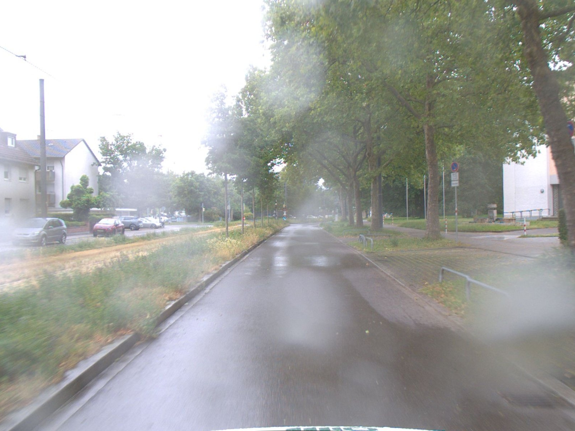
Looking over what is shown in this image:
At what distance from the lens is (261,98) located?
36.5m

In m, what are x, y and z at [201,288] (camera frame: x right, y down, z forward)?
(-1.67, 1.35, 11.29)

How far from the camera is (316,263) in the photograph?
17.2 m

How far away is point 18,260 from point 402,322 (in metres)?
17.7

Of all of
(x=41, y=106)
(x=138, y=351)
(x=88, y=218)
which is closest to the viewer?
(x=138, y=351)

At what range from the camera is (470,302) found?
9295 millimetres

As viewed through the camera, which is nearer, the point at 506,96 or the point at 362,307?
the point at 362,307

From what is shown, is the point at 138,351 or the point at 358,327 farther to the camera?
the point at 358,327

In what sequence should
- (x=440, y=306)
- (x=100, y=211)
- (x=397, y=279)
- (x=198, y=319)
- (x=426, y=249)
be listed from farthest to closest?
(x=100, y=211)
(x=426, y=249)
(x=397, y=279)
(x=440, y=306)
(x=198, y=319)

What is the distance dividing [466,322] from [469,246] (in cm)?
1619

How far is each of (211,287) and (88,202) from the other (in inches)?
1963

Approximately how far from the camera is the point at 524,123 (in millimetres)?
19038

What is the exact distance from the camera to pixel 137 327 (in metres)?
7.08

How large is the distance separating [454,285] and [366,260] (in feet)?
23.6

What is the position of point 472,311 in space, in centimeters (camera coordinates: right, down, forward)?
(276, 138, 861)

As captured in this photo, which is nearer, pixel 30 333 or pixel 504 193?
pixel 30 333

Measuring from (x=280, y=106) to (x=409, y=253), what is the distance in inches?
660

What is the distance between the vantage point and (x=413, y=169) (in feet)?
154

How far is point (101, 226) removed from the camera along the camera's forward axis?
48.7 metres

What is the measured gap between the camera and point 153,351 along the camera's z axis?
6877 millimetres

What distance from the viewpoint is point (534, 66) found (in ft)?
40.2

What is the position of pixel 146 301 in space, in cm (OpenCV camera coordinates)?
(-230, 133, 952)

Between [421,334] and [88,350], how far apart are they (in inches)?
159
